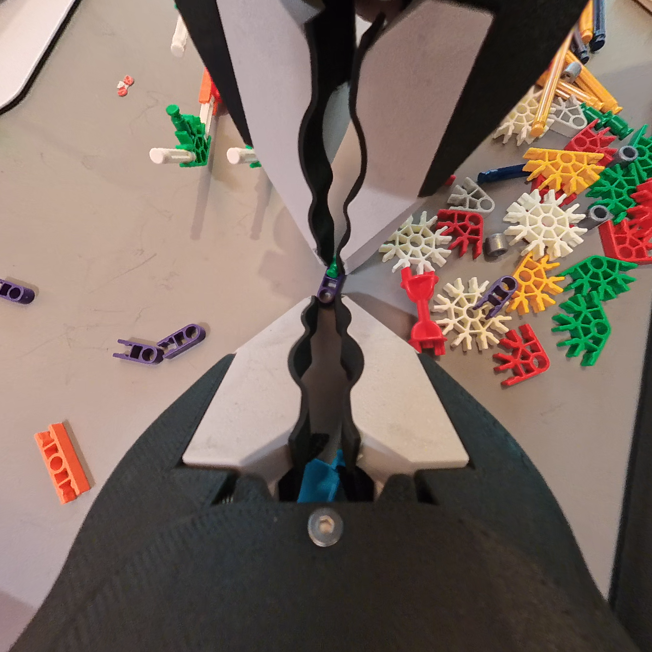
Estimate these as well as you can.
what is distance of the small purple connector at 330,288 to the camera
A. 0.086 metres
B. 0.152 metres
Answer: B
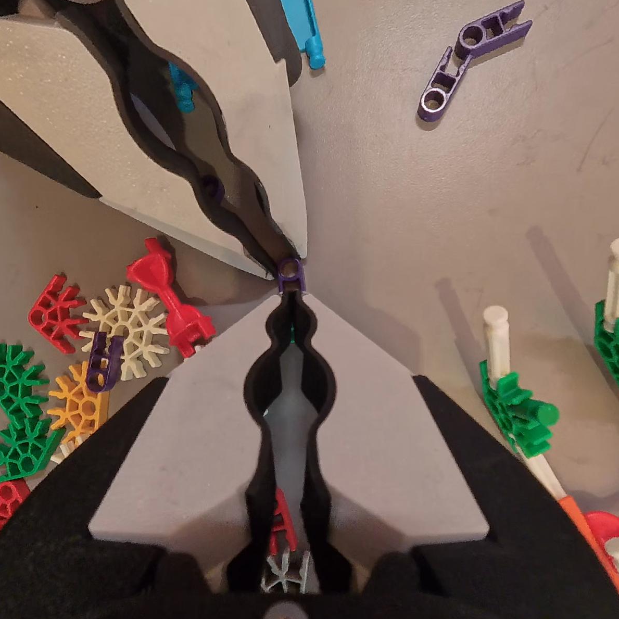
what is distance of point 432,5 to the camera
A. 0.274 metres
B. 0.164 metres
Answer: B
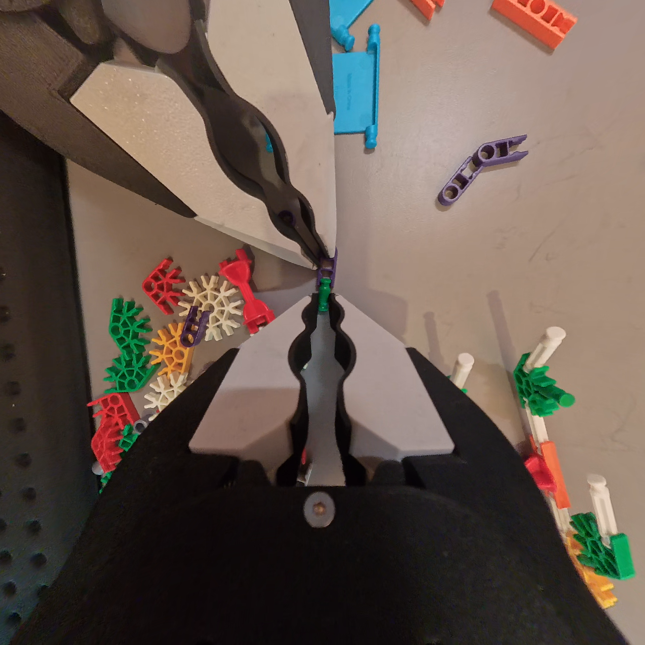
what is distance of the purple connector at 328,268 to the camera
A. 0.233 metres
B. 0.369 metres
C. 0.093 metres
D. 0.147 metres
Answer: D
